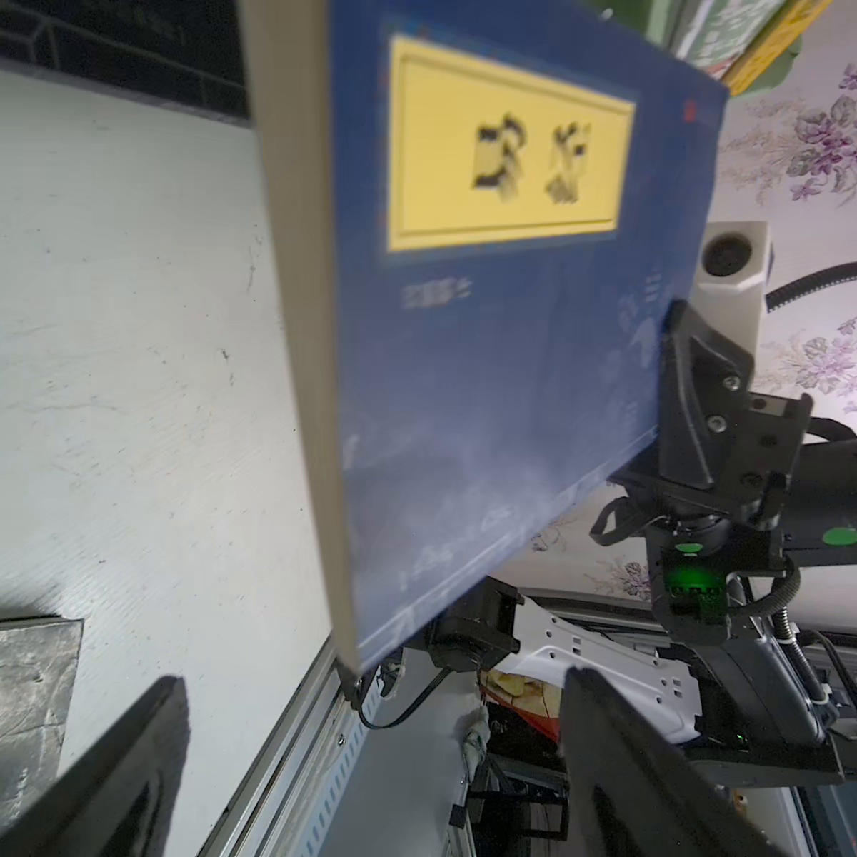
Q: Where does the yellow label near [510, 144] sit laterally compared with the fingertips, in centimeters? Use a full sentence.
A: Seen from the wrist camera, the yellow label near [510, 144] is offset from the fingertips by 2.7cm right.
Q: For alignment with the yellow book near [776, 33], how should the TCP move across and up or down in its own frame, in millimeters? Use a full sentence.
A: The sideways and vertical offset from the gripper's axis to the yellow book near [776, 33] is 161mm right and 132mm up.
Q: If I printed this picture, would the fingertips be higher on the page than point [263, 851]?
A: Yes.
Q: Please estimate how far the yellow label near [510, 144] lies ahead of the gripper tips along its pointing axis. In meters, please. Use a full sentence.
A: Along the tool axis, the yellow label near [510, 144] sits beyond the tool tip by 0.051m.
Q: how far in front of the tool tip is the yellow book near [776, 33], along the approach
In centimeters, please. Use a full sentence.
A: Depth-wise, along the approach, the yellow book near [776, 33] lies in front of the fingers by 17.8cm.
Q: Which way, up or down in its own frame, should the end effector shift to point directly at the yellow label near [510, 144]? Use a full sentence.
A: In the gripper frame, the vertical direction toward the yellow label near [510, 144] is up.
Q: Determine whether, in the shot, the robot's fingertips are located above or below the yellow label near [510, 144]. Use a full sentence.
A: The robot's fingertips appear below the yellow label near [510, 144] in the shot.
